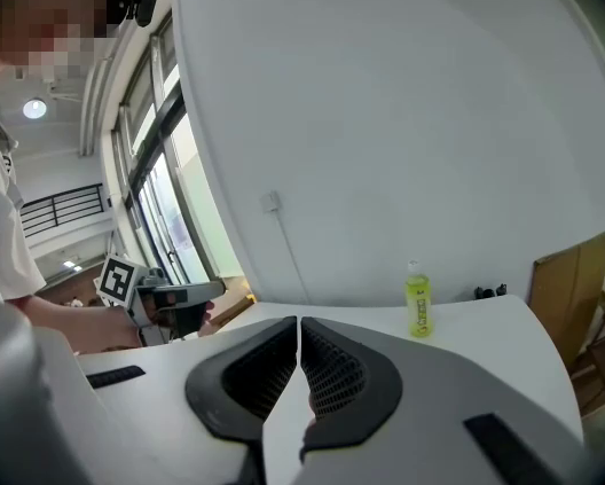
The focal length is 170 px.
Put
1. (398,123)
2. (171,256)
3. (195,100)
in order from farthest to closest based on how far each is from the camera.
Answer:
(171,256)
(195,100)
(398,123)

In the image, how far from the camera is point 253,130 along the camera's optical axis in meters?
0.665

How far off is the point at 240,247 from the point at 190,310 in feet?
2.195

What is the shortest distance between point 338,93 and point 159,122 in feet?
5.933

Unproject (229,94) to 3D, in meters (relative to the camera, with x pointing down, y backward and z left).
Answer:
(-0.723, -0.645, 0.356)

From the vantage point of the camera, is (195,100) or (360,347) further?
(195,100)

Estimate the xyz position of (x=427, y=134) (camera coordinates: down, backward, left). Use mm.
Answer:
(-340, -429, -407)

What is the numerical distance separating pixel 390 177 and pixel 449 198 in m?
0.217

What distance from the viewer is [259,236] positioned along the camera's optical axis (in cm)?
82.6

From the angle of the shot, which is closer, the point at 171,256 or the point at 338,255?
the point at 338,255

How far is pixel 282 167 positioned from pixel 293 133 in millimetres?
146

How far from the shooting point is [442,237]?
1.682 ft

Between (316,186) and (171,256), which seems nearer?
(316,186)

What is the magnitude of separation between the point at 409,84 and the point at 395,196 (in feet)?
1.285

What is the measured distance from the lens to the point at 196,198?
52.80 inches

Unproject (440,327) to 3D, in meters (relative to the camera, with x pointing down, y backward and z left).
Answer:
(0.227, -0.366, -0.361)

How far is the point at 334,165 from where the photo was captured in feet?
1.937

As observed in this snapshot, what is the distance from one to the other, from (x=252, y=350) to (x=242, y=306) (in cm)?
92.9

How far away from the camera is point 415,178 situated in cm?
49.4

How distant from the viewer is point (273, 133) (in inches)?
25.06

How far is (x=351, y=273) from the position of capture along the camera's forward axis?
69.6cm

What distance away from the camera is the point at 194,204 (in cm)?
138.4

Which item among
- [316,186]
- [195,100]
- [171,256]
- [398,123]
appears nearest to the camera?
[398,123]
